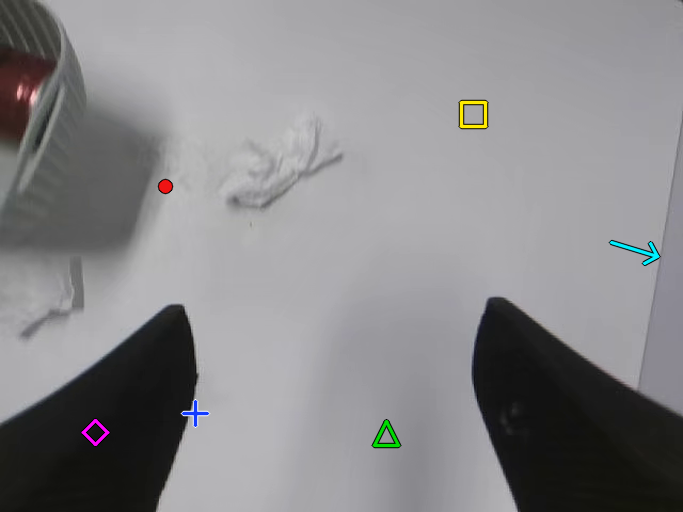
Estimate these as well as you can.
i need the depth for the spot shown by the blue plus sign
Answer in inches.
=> 15.2 in.
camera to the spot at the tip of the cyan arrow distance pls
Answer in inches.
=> 17.4 in.
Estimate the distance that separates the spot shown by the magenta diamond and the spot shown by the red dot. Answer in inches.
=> 13.3 in.
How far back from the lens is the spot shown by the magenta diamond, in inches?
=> 2.9 in.
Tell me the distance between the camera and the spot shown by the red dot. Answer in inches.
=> 15.4 in.
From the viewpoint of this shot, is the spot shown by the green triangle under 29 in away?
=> Yes.
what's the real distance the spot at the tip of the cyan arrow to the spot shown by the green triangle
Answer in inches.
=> 10.6 in.
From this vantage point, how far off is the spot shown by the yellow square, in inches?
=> 16.8 in.
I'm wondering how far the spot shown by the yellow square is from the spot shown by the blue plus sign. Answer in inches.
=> 12.5 in.
